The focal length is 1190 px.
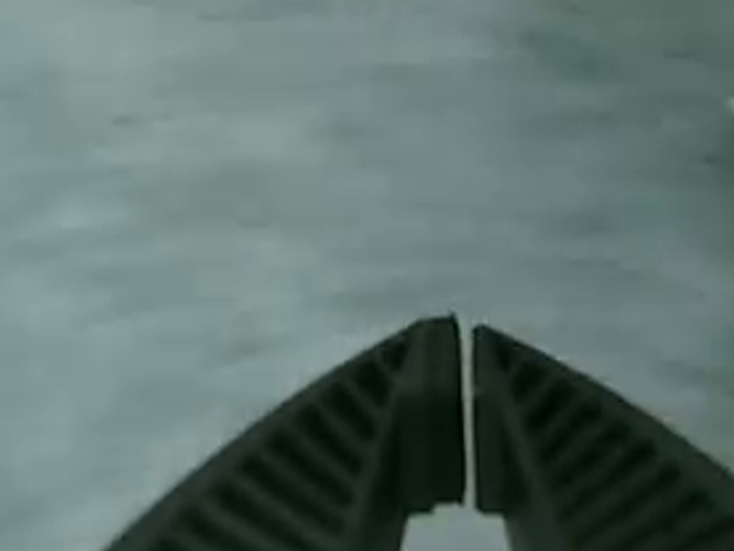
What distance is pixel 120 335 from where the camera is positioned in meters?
0.213

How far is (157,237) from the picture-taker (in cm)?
21.2

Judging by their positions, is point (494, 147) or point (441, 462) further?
point (494, 147)

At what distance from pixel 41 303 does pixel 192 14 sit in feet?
0.182

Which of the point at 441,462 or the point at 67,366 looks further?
the point at 67,366

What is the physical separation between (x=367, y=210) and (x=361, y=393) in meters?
0.086

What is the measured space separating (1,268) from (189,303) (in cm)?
3.3

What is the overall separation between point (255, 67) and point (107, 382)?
59 mm

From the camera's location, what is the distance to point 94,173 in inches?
8.43

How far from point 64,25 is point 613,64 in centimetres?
9.6

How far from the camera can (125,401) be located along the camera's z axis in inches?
8.40

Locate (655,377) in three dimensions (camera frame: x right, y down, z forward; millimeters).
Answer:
(48, 17, 197)

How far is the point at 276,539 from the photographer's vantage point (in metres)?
0.102

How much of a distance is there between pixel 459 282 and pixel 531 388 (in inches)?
3.14

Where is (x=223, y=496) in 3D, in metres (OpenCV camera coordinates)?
(-0.012, 0.019, 0.107)

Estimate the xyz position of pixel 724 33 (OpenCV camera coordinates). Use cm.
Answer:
(6.0, -4.1, 19.3)

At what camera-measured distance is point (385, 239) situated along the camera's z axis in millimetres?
205

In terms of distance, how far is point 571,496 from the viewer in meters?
0.105

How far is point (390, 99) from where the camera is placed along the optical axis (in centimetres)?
20.4

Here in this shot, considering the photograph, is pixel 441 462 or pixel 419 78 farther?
pixel 419 78

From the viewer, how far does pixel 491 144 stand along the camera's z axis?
20.1cm
